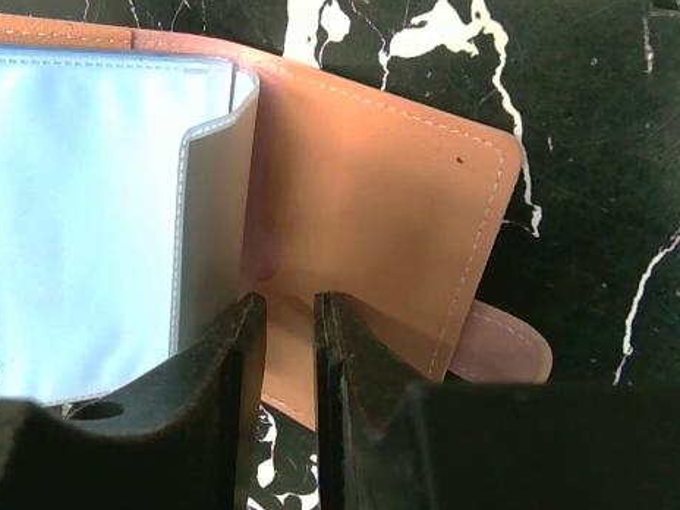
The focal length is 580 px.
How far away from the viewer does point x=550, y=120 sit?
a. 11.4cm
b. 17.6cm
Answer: a
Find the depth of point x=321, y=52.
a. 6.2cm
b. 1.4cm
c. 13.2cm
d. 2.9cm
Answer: c
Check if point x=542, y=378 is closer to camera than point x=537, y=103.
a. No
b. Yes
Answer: a
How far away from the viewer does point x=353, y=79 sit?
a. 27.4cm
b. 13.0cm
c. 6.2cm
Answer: b
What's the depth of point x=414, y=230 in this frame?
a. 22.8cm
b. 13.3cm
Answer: b
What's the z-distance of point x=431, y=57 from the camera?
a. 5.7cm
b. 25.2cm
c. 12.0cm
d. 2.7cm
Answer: c
